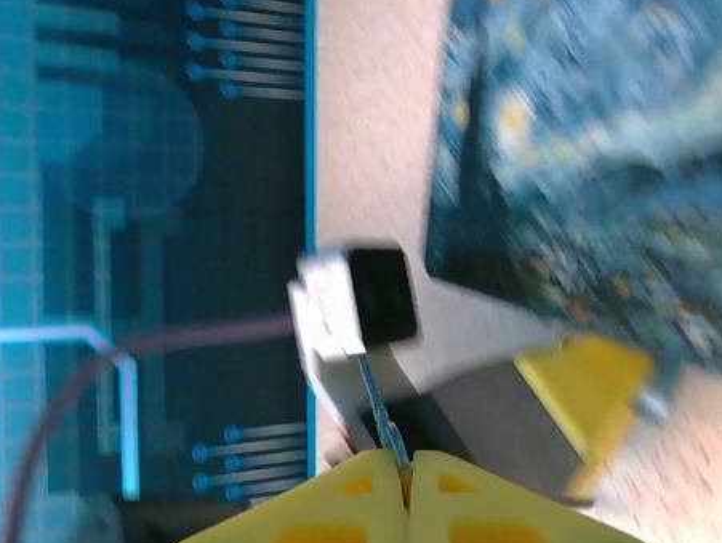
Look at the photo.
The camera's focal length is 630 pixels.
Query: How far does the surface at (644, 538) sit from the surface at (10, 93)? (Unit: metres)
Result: 0.734 meters
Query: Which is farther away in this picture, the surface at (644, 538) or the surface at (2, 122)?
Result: The surface at (2, 122) is the farther one.
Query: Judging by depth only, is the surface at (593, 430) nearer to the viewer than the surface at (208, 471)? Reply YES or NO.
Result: YES.
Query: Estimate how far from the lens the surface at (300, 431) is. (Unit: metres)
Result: Looks like 0.831 meters.
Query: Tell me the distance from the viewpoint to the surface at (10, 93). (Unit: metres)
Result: It's 0.698 meters away.
